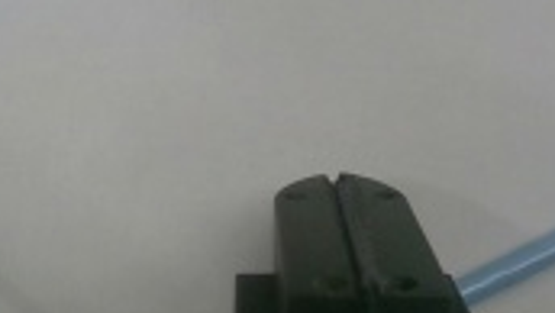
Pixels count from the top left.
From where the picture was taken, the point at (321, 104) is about one hundred twenty millimetres away.
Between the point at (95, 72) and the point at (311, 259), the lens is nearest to the point at (311, 259).
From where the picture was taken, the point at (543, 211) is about one hundred fourteen millimetres away.
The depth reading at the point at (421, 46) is one hundred twenty-four millimetres.
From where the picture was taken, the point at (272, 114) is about one hundred nineteen millimetres away.
